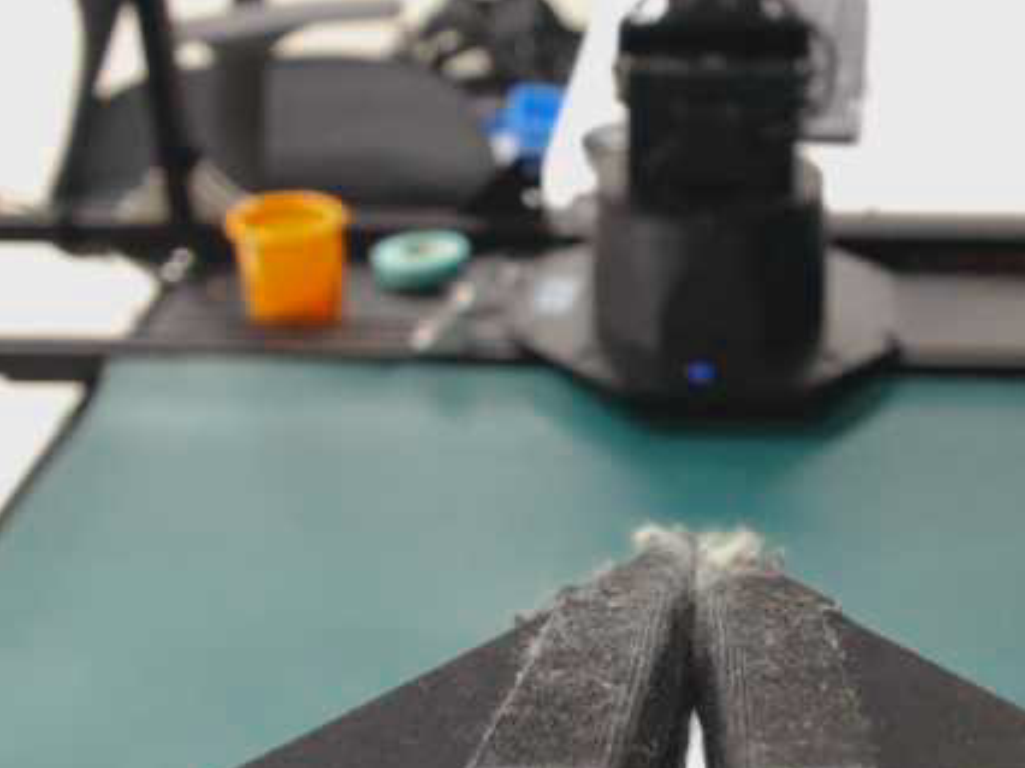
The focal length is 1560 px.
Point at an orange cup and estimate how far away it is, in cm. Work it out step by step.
Pixel: (285, 253)
Opposite edges: (235, 256), (348, 261)
Size in the image = √((348 - 235)² + (261 - 256)²) = 113 px
True size ≈ 6.1 cm
Depth = focal length × true size / size in the image = 1560 × 6.1 / 113 = 84.2 cm
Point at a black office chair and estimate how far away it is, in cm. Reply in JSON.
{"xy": [321, 111], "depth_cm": 193.2}
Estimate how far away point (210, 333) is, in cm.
85.6
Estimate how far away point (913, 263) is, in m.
0.95
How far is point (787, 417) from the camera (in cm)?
79.0
